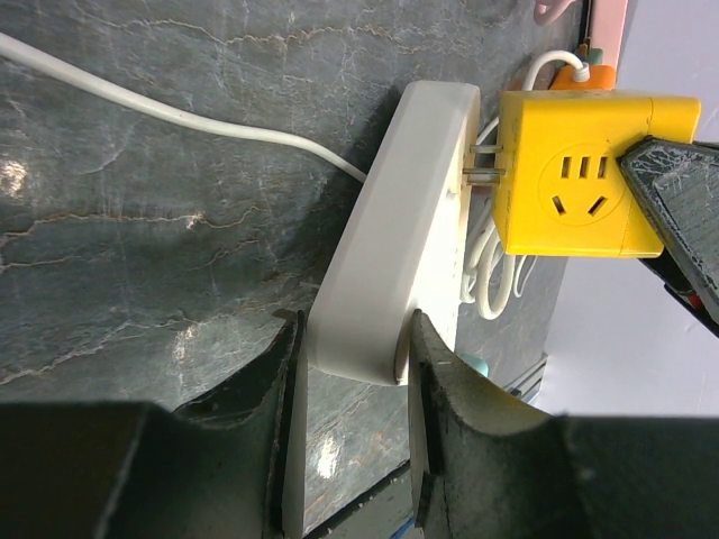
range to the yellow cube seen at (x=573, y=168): 159 millimeters
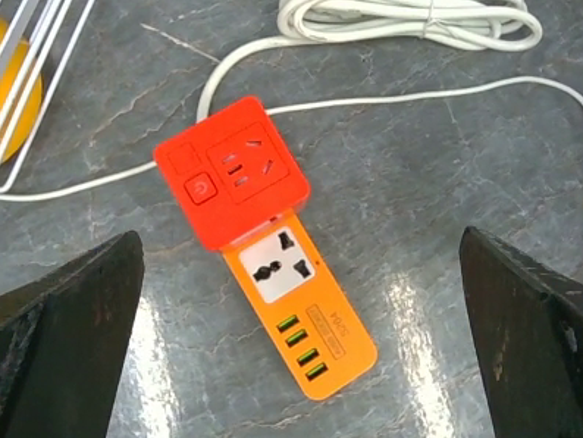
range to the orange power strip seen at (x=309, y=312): 334 millimeters
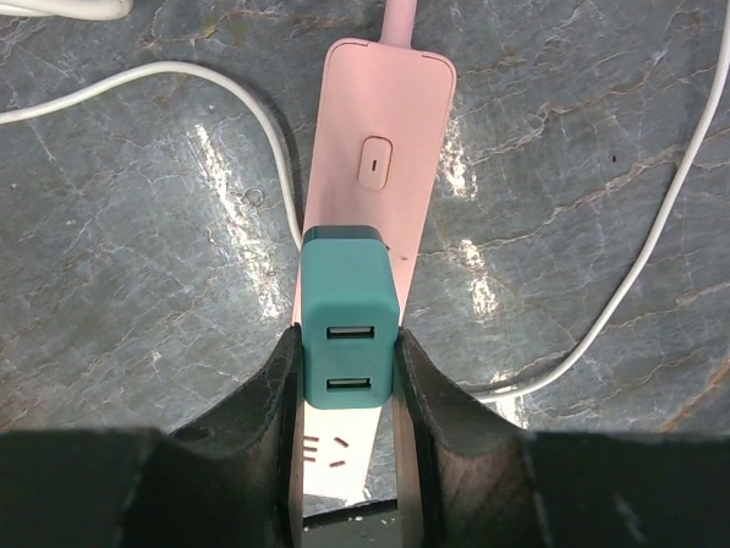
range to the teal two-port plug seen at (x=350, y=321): 124 millimeters
